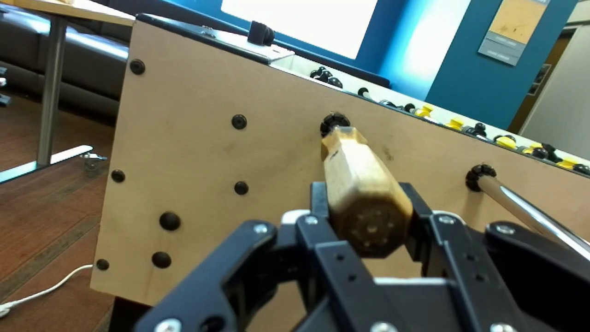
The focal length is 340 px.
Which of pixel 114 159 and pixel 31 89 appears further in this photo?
pixel 31 89

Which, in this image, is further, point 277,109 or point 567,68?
point 567,68

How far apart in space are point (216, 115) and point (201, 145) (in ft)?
0.114

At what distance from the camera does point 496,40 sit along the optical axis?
1857mm

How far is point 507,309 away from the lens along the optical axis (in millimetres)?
75

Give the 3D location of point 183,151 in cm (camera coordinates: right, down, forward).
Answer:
(-11.1, -1.5, 33.0)

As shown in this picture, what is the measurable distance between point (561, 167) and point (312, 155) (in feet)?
0.801

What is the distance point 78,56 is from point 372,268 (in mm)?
2291

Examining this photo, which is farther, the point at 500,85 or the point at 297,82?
the point at 500,85

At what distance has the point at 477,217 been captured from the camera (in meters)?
0.349

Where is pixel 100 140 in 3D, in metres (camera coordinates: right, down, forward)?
(-1.232, -0.161, 2.112)

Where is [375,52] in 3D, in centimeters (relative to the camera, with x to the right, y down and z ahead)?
(77.1, -113.0, 335.6)

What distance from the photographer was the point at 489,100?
2038 mm

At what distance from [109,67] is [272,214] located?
213.0cm

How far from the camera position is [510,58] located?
1888mm

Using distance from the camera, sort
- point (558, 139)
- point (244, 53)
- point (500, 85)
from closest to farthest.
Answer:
point (244, 53)
point (500, 85)
point (558, 139)

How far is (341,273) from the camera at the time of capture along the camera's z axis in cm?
9.0

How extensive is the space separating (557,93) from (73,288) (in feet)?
12.430

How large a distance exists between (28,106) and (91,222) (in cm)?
117.6

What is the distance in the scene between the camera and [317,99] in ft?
1.021

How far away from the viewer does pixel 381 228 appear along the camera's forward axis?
13.1 cm

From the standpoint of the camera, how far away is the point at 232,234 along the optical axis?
117 mm

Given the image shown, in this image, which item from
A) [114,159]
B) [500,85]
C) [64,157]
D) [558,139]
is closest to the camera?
[114,159]
